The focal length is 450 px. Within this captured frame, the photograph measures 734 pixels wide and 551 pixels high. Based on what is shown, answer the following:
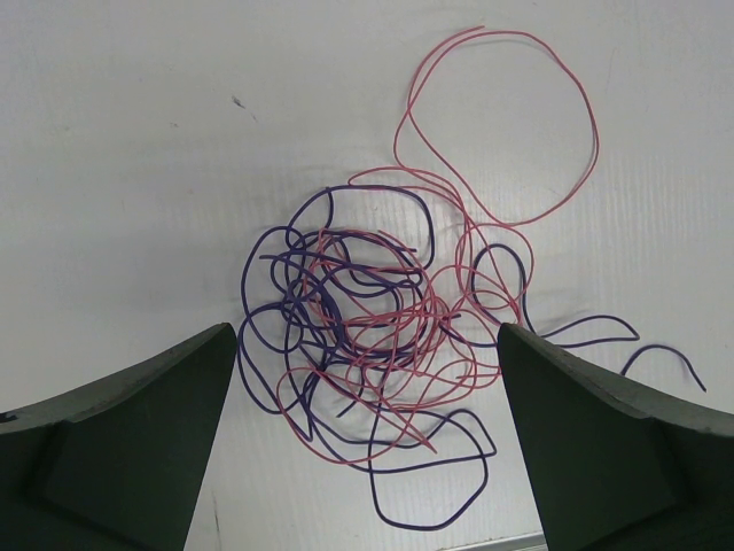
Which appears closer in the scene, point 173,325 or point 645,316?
point 173,325

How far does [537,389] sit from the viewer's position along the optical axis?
11.5 cm

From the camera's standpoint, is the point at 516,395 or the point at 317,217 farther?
the point at 317,217

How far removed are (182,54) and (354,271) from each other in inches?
5.47

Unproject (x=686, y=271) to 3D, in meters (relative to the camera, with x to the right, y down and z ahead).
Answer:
(0.205, -0.013, 0.265)

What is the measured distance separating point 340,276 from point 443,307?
0.061 meters

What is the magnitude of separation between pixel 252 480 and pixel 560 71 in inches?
11.32

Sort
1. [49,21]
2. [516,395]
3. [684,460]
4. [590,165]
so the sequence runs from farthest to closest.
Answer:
1. [590,165]
2. [49,21]
3. [516,395]
4. [684,460]

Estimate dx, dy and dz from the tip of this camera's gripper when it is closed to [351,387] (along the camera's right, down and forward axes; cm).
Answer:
(0.2, 3.7, 10.5)

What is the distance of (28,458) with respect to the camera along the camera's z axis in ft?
0.208

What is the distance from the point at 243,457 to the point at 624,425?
8.86 inches

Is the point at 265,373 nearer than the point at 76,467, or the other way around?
the point at 76,467

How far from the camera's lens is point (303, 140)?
23.4 centimetres

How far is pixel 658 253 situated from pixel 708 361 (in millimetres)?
80

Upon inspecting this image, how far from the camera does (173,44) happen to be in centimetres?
22.2

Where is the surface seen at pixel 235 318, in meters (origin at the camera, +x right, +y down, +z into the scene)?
(-0.062, 0.014, 0.246)

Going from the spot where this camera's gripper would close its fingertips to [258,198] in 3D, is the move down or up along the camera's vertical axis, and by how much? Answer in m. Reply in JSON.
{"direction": "up", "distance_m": 0.066}

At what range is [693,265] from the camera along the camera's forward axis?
0.867ft

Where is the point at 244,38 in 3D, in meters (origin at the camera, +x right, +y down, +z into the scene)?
(-0.052, -0.128, 0.225)

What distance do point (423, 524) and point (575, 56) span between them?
286 mm

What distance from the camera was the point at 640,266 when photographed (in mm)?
262

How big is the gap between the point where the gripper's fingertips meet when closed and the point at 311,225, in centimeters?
10.7

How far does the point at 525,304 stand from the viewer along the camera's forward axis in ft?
0.851

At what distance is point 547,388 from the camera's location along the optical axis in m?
0.109

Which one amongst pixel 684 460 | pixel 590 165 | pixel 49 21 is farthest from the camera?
pixel 590 165

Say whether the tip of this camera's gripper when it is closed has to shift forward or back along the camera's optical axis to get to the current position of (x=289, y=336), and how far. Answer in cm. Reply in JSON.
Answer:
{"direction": "forward", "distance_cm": 10.0}

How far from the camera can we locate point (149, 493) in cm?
9.6
